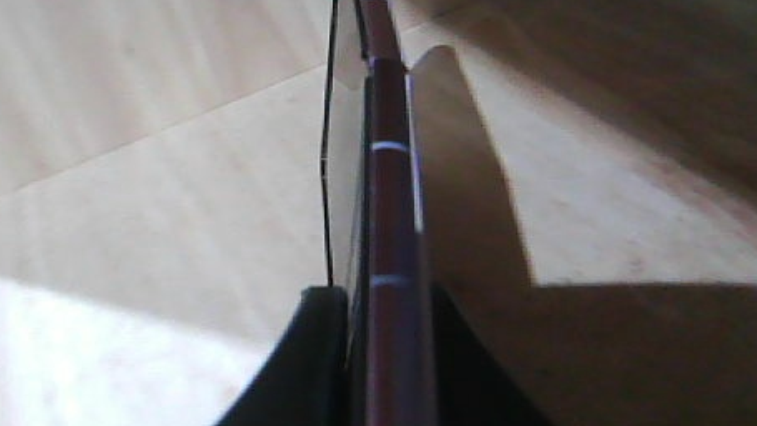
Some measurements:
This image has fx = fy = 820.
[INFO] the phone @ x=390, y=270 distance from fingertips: 0.03 meters
